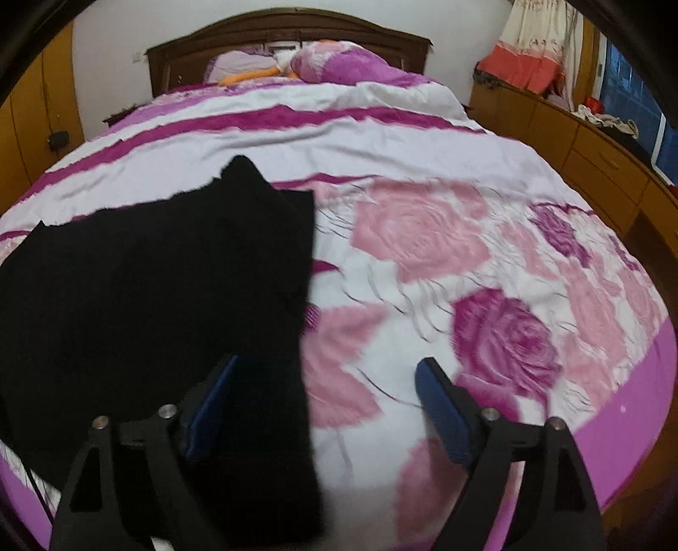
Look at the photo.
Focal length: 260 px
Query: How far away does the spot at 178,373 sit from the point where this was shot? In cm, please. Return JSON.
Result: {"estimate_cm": 10.6}
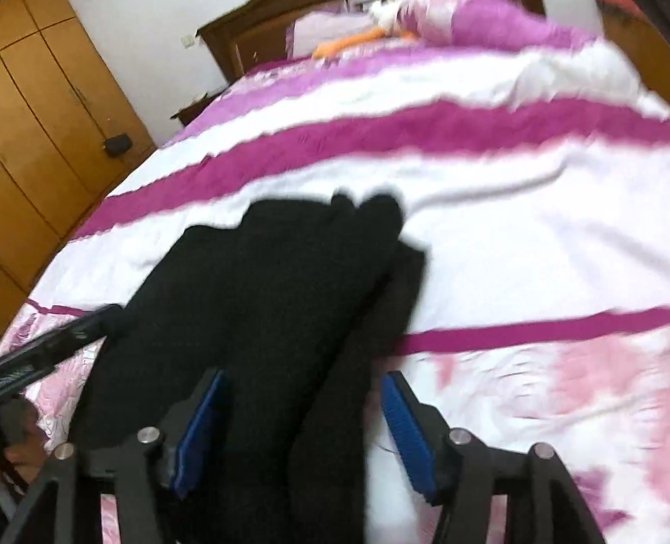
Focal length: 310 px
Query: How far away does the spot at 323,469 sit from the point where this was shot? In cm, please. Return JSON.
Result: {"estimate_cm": 11.3}
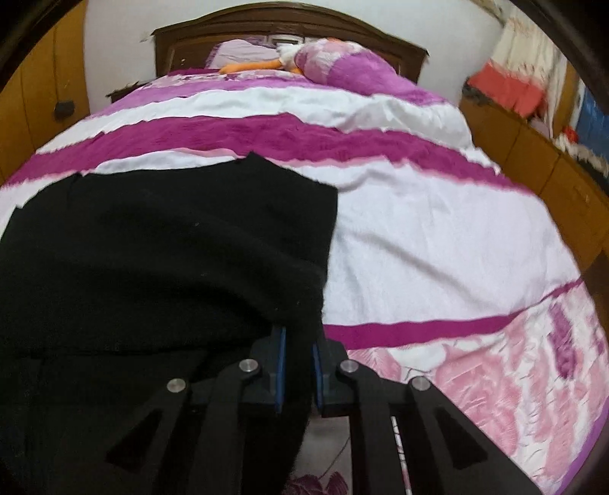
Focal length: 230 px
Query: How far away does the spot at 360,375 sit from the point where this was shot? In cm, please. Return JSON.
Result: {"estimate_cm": 6.5}
